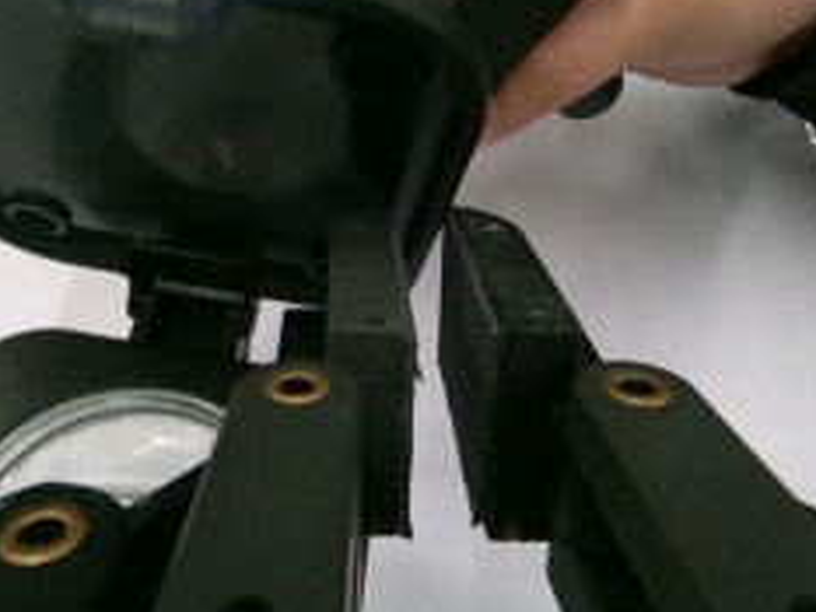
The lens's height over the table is 7.9in.
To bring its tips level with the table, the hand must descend 4.2in.
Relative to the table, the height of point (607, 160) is 0.0in.
